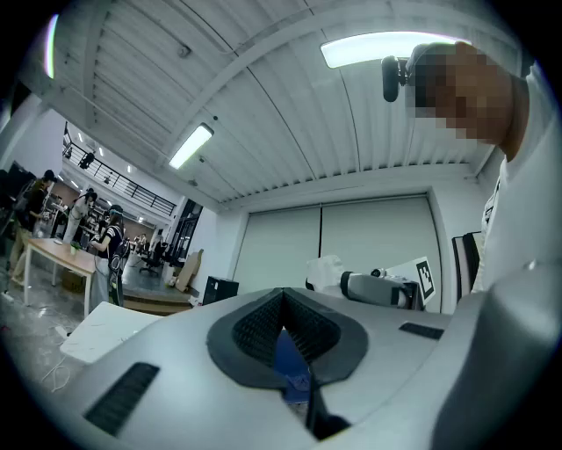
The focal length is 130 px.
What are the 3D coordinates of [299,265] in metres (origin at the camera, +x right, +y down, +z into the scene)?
(0.307, 0.719, 2.174)

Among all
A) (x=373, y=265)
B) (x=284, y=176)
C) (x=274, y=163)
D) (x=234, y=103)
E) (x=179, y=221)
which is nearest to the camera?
(x=234, y=103)

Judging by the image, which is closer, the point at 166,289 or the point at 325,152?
the point at 325,152

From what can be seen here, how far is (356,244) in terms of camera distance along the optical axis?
186.5 centimetres

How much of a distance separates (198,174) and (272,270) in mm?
2565

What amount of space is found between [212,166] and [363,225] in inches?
114.04

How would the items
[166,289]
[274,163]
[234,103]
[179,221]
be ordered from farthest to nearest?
[179,221]
[166,289]
[274,163]
[234,103]

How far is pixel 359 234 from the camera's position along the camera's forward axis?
74.81 inches

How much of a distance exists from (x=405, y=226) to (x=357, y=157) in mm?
1263

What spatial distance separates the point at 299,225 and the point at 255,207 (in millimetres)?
1187

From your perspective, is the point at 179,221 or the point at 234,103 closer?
the point at 234,103

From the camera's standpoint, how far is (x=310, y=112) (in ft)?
3.982

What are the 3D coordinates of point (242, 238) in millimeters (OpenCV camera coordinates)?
(-934, 363, 3097)

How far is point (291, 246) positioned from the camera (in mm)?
2388

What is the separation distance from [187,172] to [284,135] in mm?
2321

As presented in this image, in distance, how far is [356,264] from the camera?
1755 mm

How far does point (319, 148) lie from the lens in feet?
5.501

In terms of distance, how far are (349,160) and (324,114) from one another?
81.0 cm

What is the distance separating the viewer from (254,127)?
1.478m

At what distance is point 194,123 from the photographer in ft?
4.587

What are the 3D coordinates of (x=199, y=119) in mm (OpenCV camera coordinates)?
(-1112, -1408, 1357)

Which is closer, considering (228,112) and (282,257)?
(228,112)

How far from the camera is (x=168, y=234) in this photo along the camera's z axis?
20.166 feet
